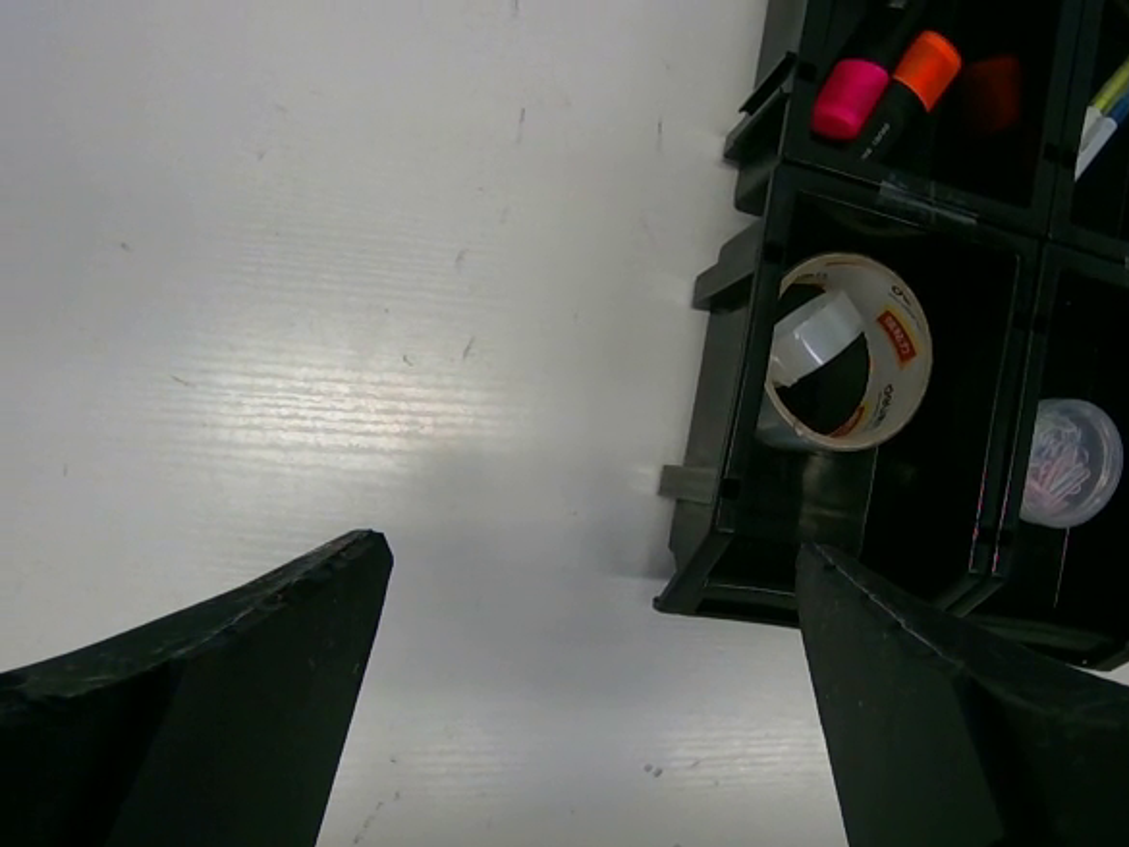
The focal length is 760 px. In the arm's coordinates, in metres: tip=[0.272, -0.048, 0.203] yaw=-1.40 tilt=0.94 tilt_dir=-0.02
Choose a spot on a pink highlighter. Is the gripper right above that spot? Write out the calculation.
Pink highlighter: pixel (859, 78)
Going straight down, the gripper lands at: (500, 521)
Offset right in the image: about 0.160 m
Offset up in the image: about 0.207 m
Image right, in the arm's axes = (cos(yaw), sin(yaw)) = (cos(-1.40), sin(-1.40)) = (0.170, -0.985)
Image up, in the arm's axes = (-sin(yaw), cos(yaw)) = (0.985, 0.170)
Move = offset right * image right + offset up * image up = 0.160 * (0.170, -0.985) + 0.207 * (0.985, 0.170) = (0.231, -0.122) m
New position = tip + move = (0.272, -0.048) + (0.231, -0.122) = (0.503, -0.170) m
Distance to move = sqrt(0.231^2 + (-0.122)^2) = 0.261 m
Lined up (within 0.02 m)? 0.261 >= 0.02, so no
